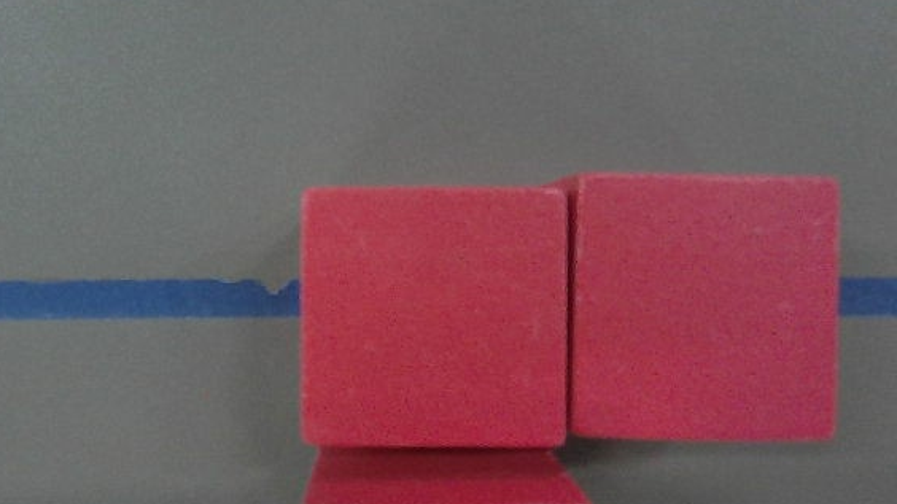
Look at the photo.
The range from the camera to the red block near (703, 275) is 14 cm.
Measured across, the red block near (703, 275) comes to 5 cm.
